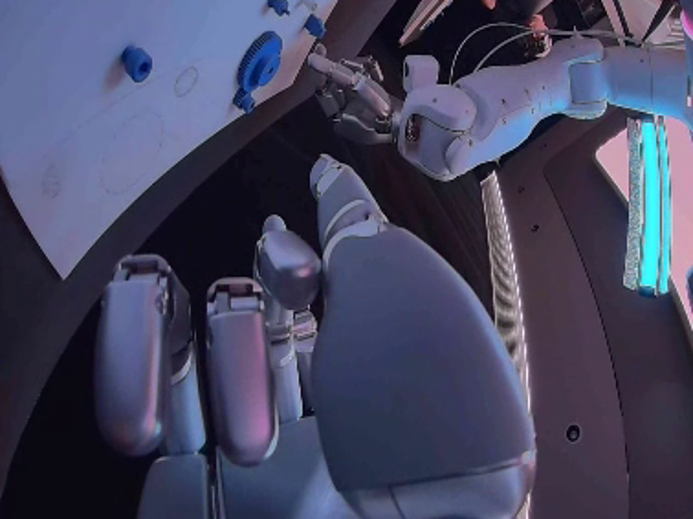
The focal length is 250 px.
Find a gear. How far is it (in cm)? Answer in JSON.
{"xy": [259, 61], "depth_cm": 21.2}
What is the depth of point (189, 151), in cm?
22.7
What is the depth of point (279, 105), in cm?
42.0
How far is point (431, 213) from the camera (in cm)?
141.8
